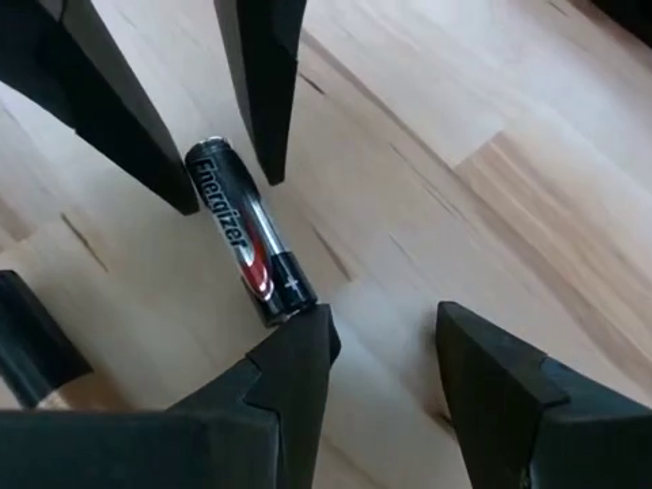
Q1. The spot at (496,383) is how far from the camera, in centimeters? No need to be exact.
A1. 7 centimeters

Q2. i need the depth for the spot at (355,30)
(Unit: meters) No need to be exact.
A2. 0.14 meters

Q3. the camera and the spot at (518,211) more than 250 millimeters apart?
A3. no

